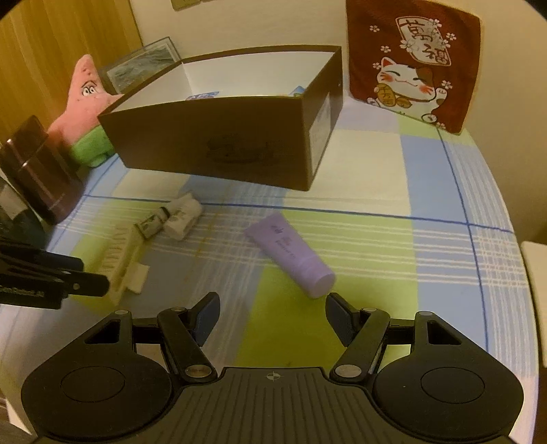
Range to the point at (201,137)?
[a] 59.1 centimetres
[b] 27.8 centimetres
[b] 27.8 centimetres
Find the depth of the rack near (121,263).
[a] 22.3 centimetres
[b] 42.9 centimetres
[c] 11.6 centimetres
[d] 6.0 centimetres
[a] 22.3 centimetres
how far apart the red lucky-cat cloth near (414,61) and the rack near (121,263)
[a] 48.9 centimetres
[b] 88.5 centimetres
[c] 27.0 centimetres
[a] 48.9 centimetres
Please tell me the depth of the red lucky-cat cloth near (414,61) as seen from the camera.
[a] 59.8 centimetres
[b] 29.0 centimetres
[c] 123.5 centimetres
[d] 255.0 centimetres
[b] 29.0 centimetres
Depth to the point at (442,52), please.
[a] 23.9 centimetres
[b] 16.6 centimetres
[a] 23.9 centimetres
